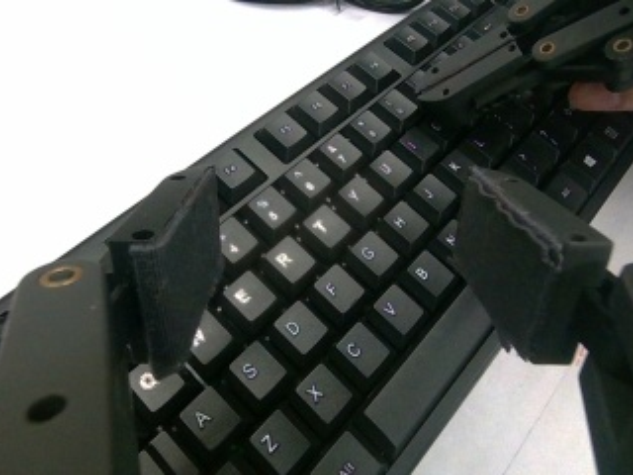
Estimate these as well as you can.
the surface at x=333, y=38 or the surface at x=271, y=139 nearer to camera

The surface at x=271, y=139.

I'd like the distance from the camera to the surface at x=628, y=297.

Approximately 0.07 meters.

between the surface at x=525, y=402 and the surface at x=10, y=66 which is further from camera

The surface at x=10, y=66.

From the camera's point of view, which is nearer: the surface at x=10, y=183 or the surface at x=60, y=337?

The surface at x=60, y=337.

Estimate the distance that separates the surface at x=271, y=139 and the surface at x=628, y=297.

Approximately 0.13 meters.

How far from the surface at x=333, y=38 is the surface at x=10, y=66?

Approximately 0.16 meters.

